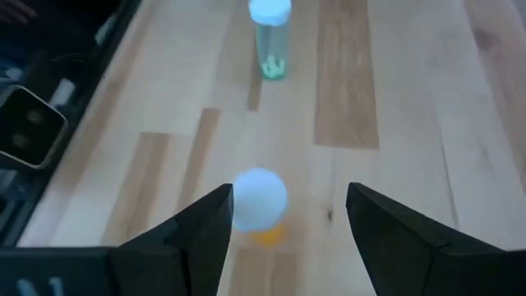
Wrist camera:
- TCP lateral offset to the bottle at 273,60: left by 0.006 meters
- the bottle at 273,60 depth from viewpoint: 0.207 meters
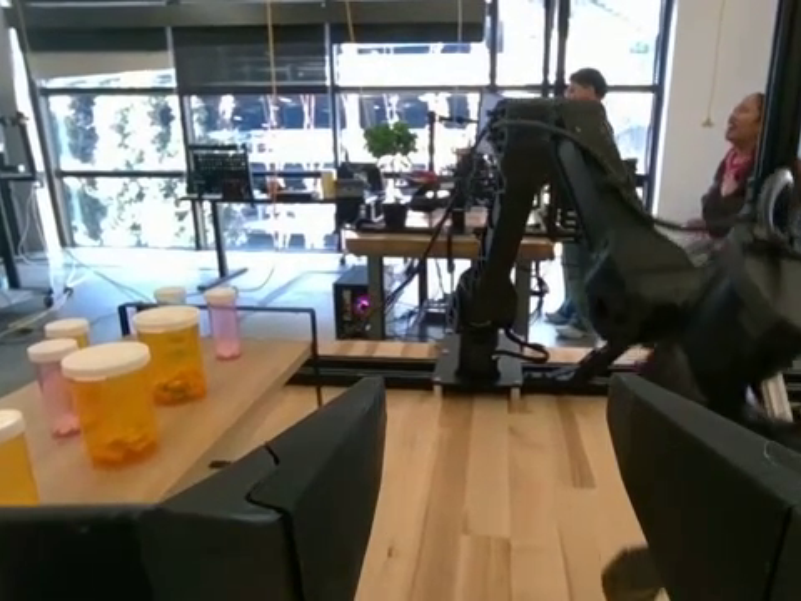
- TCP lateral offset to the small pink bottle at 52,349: left by 0.266 meters
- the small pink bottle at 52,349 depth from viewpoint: 0.346 meters
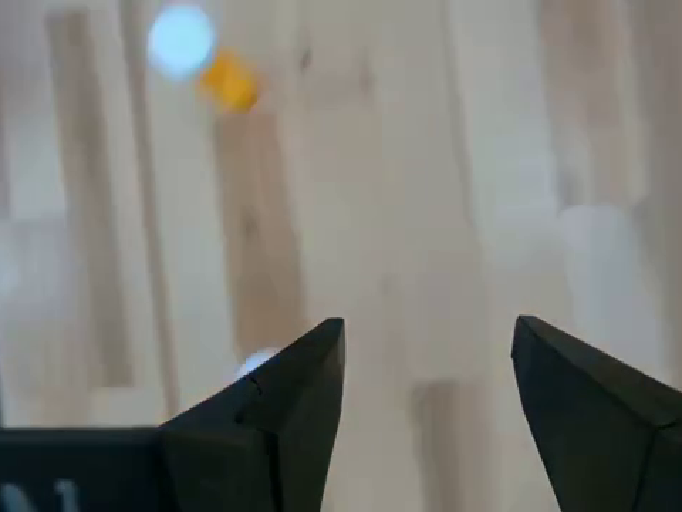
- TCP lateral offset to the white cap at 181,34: left by 0.093 meters
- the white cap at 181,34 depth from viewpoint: 0.182 meters
